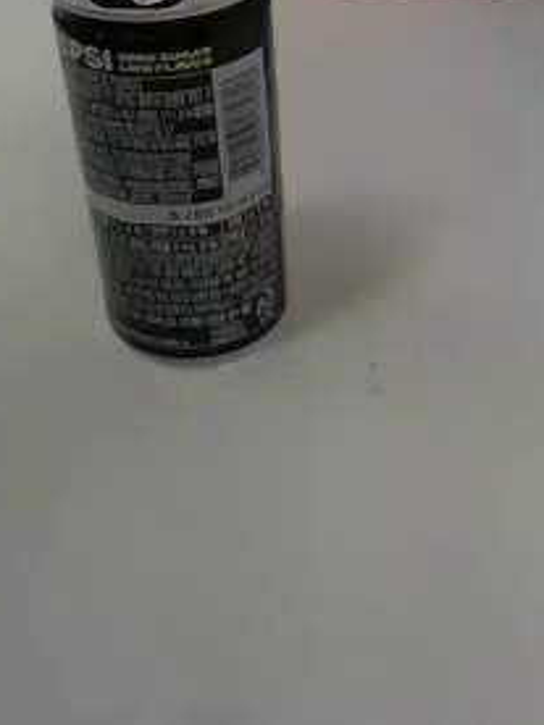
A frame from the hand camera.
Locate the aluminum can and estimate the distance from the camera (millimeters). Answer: 164,140, 238 mm
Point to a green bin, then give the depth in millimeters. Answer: not visible
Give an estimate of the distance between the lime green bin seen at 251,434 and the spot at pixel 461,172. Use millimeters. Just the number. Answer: not found
